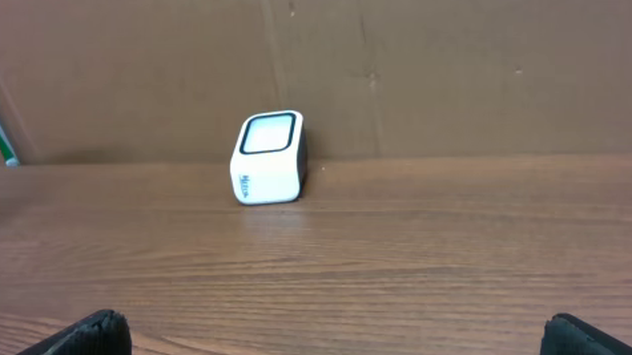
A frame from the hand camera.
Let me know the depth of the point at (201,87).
~71.7 cm.
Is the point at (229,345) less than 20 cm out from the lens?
No.
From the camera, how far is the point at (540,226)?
~42.3 cm.
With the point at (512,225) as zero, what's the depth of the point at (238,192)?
~13.7 cm.
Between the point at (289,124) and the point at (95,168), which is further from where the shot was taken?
The point at (95,168).
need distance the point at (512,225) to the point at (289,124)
~31.4 cm.
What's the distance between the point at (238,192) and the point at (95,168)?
~41.5 cm.
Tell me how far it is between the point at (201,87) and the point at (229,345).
~47.4 cm.
